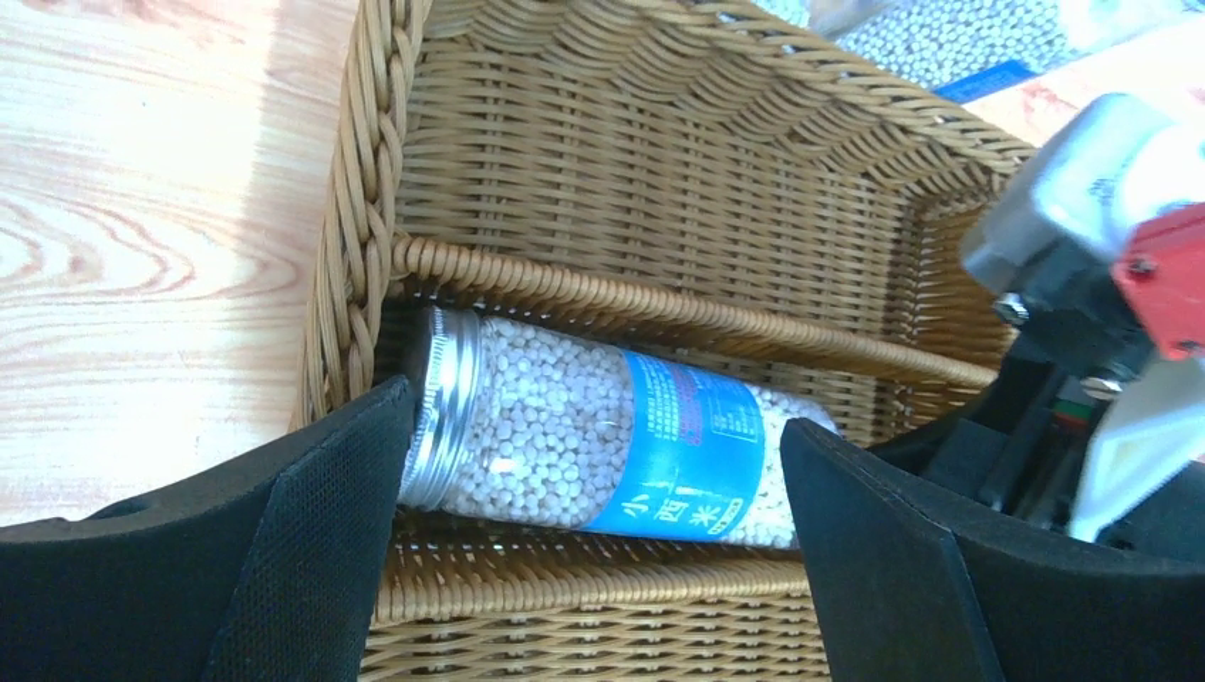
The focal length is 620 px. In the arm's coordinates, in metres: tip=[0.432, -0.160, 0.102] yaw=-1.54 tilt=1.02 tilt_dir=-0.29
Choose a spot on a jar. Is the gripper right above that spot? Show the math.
Jar: pixel (583, 436)
Where the gripper would land: (572, 418)
Error right in the image ≈ 0.003 m
Error up in the image ≈ -0.005 m
Image right, in the arm's axes = (cos(yaw), sin(yaw)) = (cos(-1.54), sin(-1.54)) = (0.031, -1.000)
Image up, in the arm's axes = (-sin(yaw), cos(yaw)) = (1.000, 0.031)
Move = error right × image right + error up × image up = 0.003 × (0.031, -1.000) + (-0.005) × (1.000, 0.031) = (-0.005, -0.003) m
New position = tip + move = (0.432, -0.160) + (-0.005, -0.003) = (0.427, -0.163) m
Length of the move = √((-0.005)² + (-0.003)²) = 0.006 m
Lined up (within 0.02 m)? 0.006 < 0.02, so yes
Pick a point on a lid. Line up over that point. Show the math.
Lid: pixel (441, 365)
Where the gripper would land: (572, 418)
Error right in the image ≈ -0.037 m
Error up in the image ≈ 0.013 m
Image right, in the arm's axes = (cos(yaw), sin(yaw)) = (cos(-1.54), sin(-1.54)) = (0.031, -1.000)
Image up, in the arm's axes = (-sin(yaw), cos(yaw)) = (1.000, 0.031)
Move = error right × image right + error up × image up = -0.037 × (0.031, -1.000) + 0.013 × (1.000, 0.031) = (0.012, 0.037) m
New position = tip + move = (0.432, -0.160) + (0.012, 0.037) = (0.444, -0.123) m
Length of the move = √(0.012² + 0.037²) = 0.039 m
Lined up before the move (within 0.02 m)? 0.039 ≥ 0.02, so no
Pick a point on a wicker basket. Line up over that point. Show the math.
Wicker basket: pixel (638, 174)
Where the gripper would land: (572, 418)
Error right in the image ≈ 0.046 m
Error up in the image ≈ 0.093 m
Image right, in the arm's axes = (cos(yaw), sin(yaw)) = (cos(-1.54), sin(-1.54)) = (0.031, -1.000)
Image up, in the arm's axes = (-sin(yaw), cos(yaw)) = (1.000, 0.031)
Move = error right × image right + error up × image up = 0.046 × (0.031, -1.000) + 0.093 × (1.000, 0.031) = (0.094, -0.043) m
New position = tip + move = (0.432, -0.160) + (0.094, -0.043) = (0.526, -0.203) m
Length of the move = √(0.094² + (-0.043)²) = 0.103 m
Lined up before the move (within 0.02 m)? 0.103 ≥ 0.02, so no
